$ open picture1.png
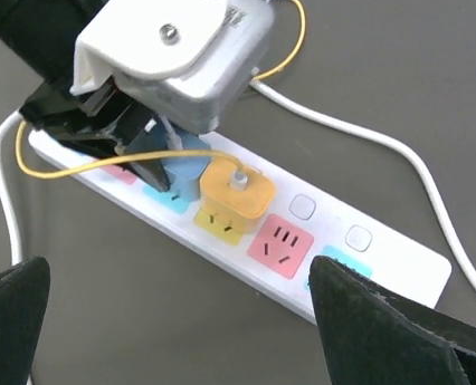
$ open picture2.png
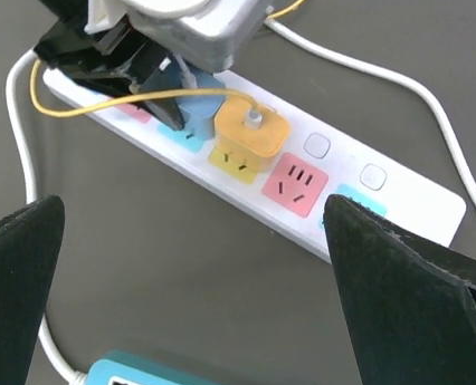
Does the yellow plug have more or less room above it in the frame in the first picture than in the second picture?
more
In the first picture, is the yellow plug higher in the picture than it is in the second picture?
no
